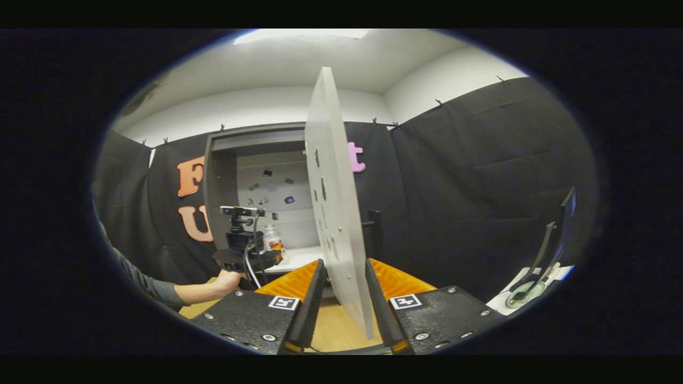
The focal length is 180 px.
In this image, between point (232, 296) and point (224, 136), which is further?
point (224, 136)

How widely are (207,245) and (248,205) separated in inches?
21.85

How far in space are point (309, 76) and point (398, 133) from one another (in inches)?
53.82

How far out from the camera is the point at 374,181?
4.133 feet

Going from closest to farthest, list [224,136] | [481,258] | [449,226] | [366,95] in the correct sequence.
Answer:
1. [224,136]
2. [481,258]
3. [449,226]
4. [366,95]

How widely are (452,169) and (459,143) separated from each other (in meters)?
0.21

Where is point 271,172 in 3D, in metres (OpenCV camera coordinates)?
(-0.382, -0.149, 0.856)

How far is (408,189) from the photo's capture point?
51.11 inches

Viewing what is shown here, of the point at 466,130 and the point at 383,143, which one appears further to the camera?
the point at 383,143

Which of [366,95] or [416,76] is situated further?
[366,95]

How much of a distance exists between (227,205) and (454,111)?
1521 mm

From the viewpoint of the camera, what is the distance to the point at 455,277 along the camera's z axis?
0.89 meters

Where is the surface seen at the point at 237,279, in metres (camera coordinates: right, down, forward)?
(-0.212, 0.190, 0.255)

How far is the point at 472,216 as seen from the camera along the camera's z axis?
0.84 metres

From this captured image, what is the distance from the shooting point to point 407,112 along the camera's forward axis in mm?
1748

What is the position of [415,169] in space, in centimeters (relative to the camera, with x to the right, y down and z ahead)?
(57.8, -24.0, 123.5)

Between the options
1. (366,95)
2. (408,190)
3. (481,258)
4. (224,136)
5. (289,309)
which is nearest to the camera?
(289,309)

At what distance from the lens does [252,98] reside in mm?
1492

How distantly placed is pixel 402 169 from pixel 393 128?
0.47 m

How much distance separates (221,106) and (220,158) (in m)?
1.55

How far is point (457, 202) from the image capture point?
94.0 centimetres

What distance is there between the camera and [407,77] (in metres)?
1.58

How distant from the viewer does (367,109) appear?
7.120 feet
